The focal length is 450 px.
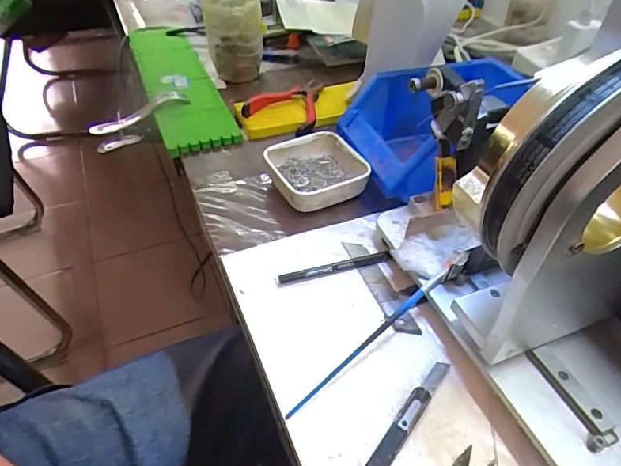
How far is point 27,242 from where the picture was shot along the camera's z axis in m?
1.429

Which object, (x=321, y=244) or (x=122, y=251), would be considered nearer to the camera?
(x=321, y=244)

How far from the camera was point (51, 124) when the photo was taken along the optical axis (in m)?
2.487

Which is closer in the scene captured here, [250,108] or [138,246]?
[250,108]

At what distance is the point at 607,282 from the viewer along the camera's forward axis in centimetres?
25.5

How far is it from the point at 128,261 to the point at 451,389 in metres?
1.343

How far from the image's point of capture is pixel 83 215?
1.546m

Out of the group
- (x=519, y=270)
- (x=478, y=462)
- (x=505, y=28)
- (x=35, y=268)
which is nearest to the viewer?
(x=519, y=270)

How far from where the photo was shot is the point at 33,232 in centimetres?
149.6

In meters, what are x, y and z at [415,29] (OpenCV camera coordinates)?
(0.095, -0.184, 0.406)

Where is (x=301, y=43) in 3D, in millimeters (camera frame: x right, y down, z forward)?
(-14, -287, 683)

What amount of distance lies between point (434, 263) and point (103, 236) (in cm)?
139.1

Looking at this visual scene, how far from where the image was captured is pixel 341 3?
0.693 m

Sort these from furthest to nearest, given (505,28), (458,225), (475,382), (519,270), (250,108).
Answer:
(505,28) → (250,108) → (458,225) → (475,382) → (519,270)

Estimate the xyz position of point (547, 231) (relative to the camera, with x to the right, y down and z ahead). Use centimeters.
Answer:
(10.3, -0.1, 19.5)

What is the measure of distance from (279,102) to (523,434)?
416 mm

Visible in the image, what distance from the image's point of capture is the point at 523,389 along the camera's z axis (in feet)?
0.884

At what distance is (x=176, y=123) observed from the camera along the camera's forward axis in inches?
19.94

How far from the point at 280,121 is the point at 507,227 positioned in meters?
0.359

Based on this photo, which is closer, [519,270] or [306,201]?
[519,270]

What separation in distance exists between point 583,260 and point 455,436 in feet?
0.424

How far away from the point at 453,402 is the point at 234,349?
0.766ft

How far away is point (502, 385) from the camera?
0.893 ft
